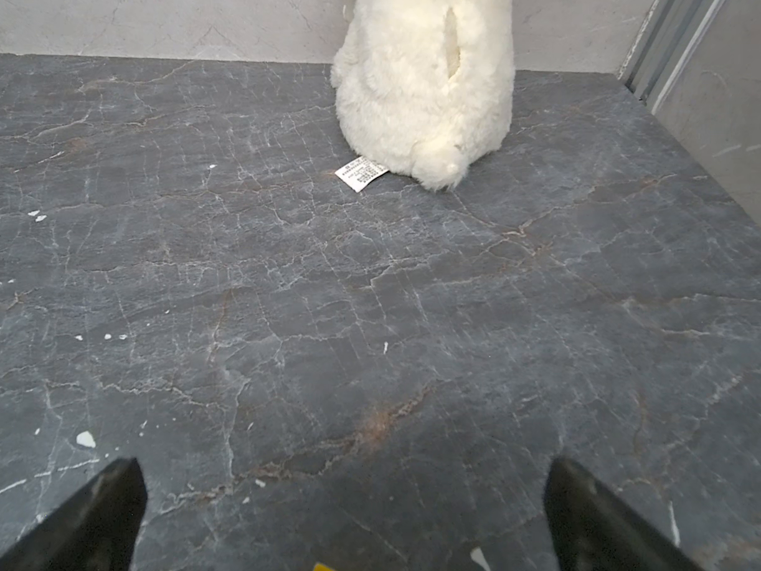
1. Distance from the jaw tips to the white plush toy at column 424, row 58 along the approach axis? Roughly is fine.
Around 0.20 meters.
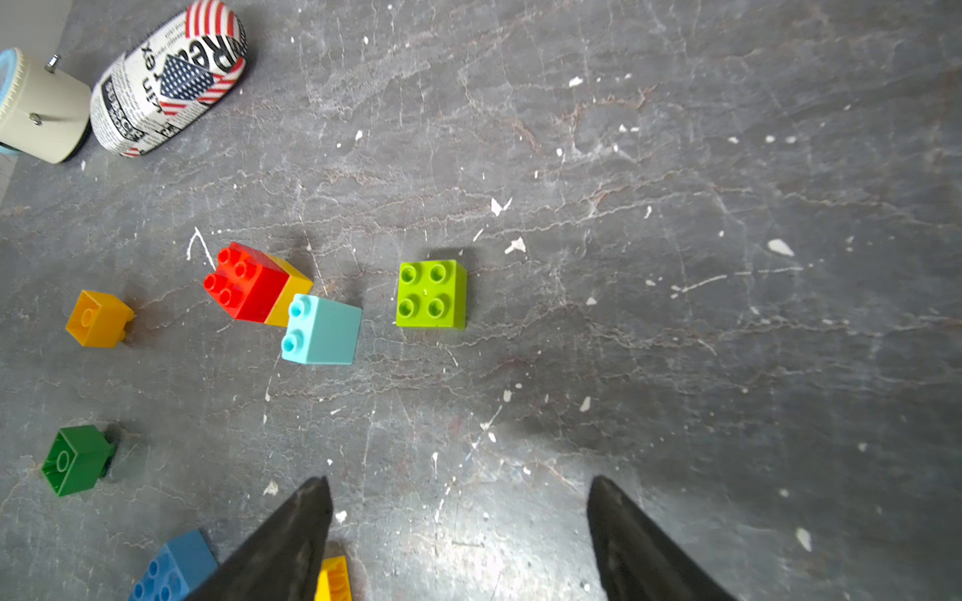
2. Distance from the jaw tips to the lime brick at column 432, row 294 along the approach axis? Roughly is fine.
Around 0.09 meters.
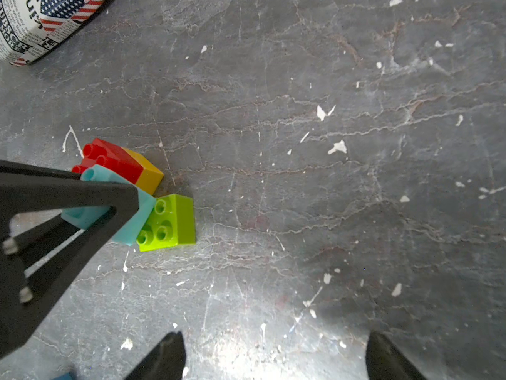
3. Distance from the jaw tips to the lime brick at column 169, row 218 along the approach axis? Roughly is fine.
Around 0.08 meters.
